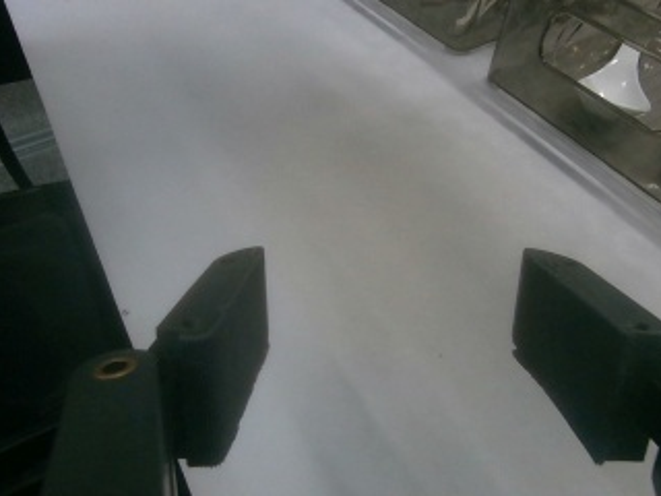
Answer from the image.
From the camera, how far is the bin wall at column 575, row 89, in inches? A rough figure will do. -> Approximately 9 in
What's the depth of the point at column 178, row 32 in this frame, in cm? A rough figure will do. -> Approximately 32 cm
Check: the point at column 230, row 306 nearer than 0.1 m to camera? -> Yes
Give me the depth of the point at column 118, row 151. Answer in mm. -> Approximately 246 mm
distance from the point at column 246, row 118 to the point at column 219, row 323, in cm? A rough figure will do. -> Approximately 21 cm
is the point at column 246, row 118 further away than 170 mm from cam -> Yes
